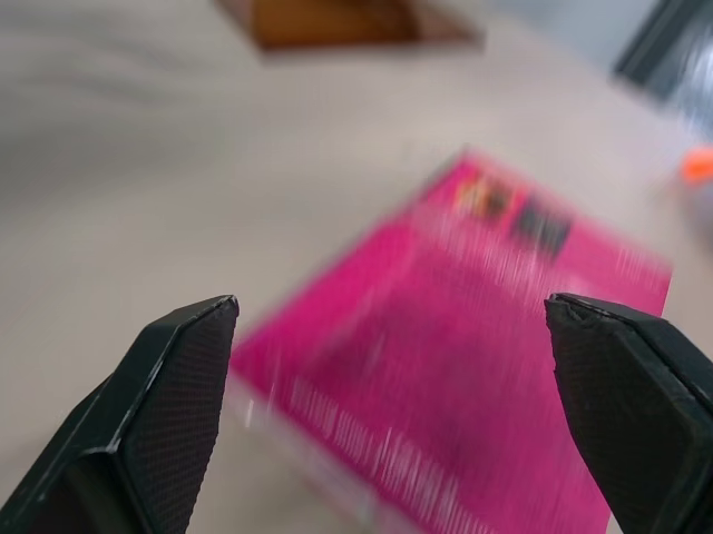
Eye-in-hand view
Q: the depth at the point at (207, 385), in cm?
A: 8.5 cm
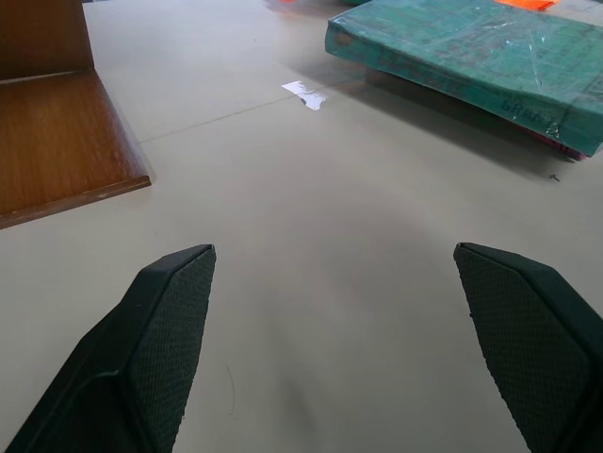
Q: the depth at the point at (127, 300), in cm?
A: 6.7 cm
